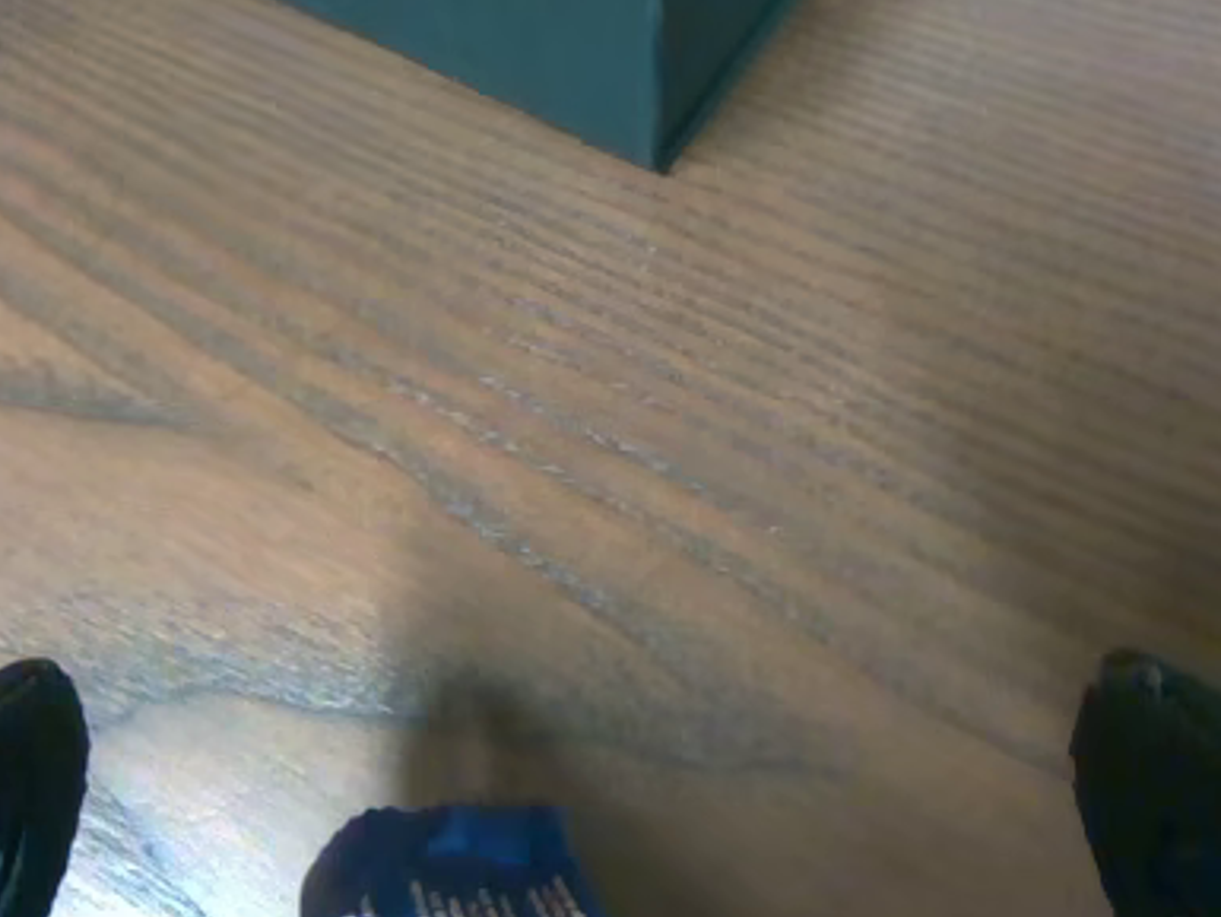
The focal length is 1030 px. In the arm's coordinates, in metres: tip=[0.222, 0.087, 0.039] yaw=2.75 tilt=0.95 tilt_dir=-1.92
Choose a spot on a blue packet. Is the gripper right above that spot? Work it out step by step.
Blue packet: at (458, 867)
Where the gripper would land: (596, 801)
Offset right in the image ≈ -0.015 m
Offset up in the image ≈ -0.010 m
Image right, in the arm's axes = (cos(yaw), sin(yaw)) = (cos(2.75), sin(2.75)) = (-0.924, 0.382)
Image up, in the arm's axes = (-sin(yaw), cos(yaw)) = (-0.382, -0.924)
Move = offset right · image right + offset up · image up = -0.015 · (-0.924, 0.382) + (-0.010) · (-0.382, -0.924) = (0.018, 0.004) m
New position = tip + move = (0.222, 0.087) + (0.018, 0.004) = (0.240, 0.091) m
Distance to move = √(0.018² + 0.004²) = 0.018 m
Lined up (within 0.02 m)? 0.018 < 0.02, so yes
